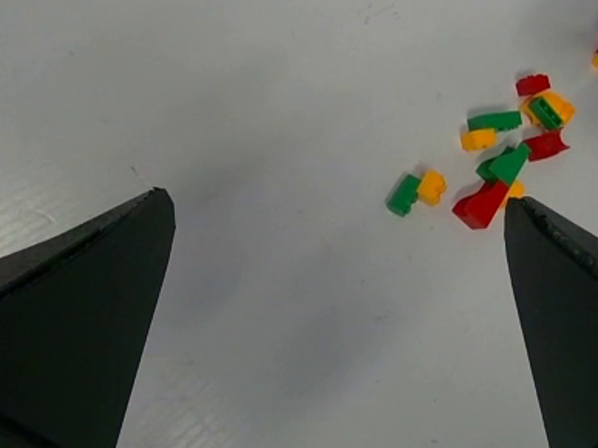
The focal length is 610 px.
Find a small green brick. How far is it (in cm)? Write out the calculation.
Position in the image: (402, 200)
Endpoints: (395, 212), (417, 178)
Apparent span = √((417 - 395)² + (212 - 178)²) = 40 px
Real span ≈ 2.4 cm
Distance from the camera = focal length × real span / apparent span = 610 × 2.4 / 40 = 36.6 cm
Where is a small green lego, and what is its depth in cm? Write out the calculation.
Position in the image: (502, 169)
Endpoints: (485, 180), (528, 157)
Apparent span = √((528 - 485)² + (180 - 157)²) = 49 px
Real span ≈ 3.2 cm
Distance from the camera = focal length × real span / apparent span = 610 × 3.2 / 49 = 39.8 cm
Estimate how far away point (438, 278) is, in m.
0.364
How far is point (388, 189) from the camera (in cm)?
36.1
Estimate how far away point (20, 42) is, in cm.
29.0
